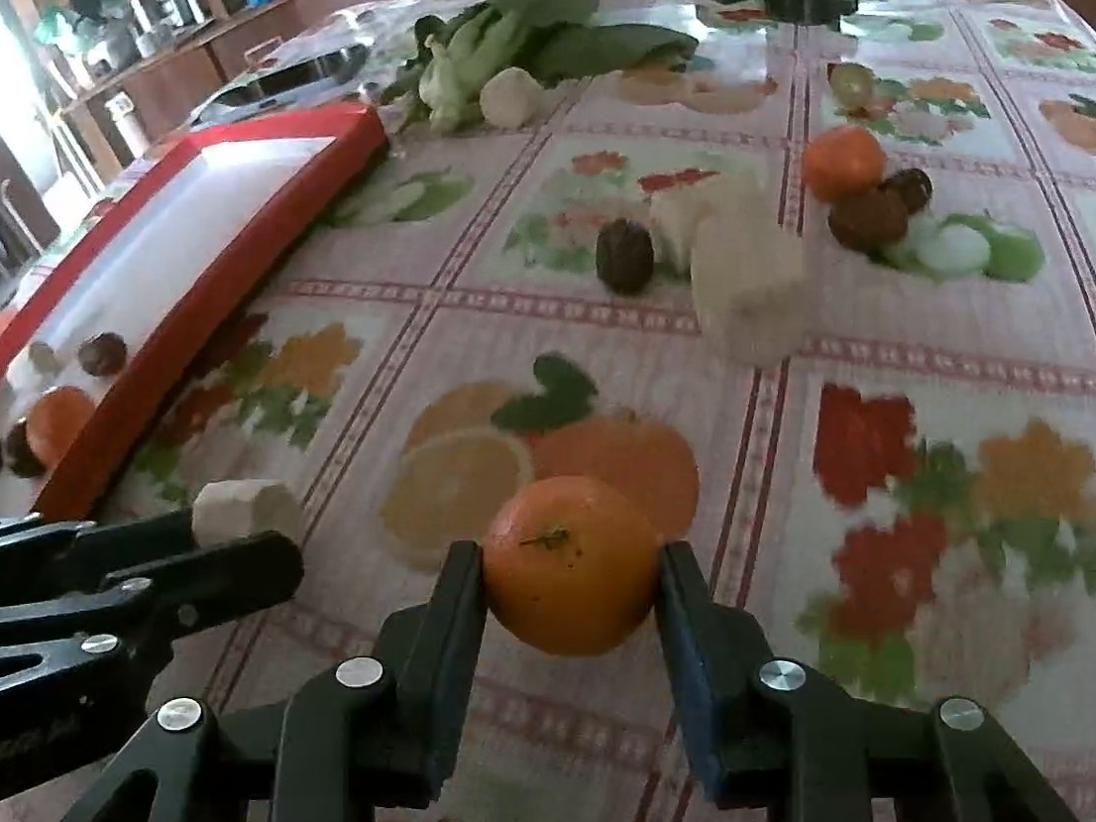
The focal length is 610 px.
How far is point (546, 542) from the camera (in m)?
0.106
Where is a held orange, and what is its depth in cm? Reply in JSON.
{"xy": [571, 579], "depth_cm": 10.3}
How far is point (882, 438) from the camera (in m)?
0.151
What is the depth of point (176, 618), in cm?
10.6
